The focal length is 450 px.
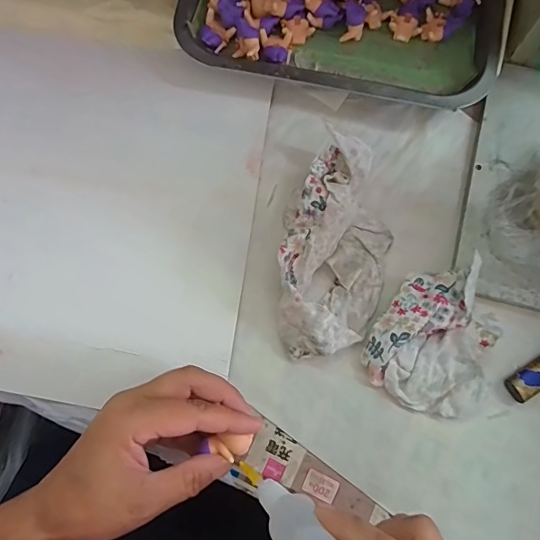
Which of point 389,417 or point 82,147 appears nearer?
point 389,417

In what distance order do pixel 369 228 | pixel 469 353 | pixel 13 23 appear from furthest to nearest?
1. pixel 13 23
2. pixel 369 228
3. pixel 469 353

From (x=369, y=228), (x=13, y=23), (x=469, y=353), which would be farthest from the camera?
(x=13, y=23)

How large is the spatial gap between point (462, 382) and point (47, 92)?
1.333 ft

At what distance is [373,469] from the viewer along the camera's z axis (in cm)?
32.2

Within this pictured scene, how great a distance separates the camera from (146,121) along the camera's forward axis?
38.3 centimetres

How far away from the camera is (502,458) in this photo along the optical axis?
32.4cm

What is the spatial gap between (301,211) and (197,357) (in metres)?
0.134

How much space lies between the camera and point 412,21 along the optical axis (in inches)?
14.88

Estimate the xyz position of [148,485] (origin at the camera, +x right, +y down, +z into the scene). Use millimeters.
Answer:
(-72, 127, 267)

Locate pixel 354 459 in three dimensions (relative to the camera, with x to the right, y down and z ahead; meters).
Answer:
(0.061, 0.136, 0.325)

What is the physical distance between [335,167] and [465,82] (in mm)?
129

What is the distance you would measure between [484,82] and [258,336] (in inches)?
10.53

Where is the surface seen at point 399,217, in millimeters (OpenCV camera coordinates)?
(105, -43, 366)

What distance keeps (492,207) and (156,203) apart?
0.874 feet

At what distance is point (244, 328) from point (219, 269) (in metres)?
0.052

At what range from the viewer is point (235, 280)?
14.02 inches

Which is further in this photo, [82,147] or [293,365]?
[82,147]

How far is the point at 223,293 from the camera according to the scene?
0.353 metres

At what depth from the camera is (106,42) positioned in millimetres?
394

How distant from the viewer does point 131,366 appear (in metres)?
0.335

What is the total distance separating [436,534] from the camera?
224 mm

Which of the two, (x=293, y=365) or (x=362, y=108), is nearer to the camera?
(x=293, y=365)
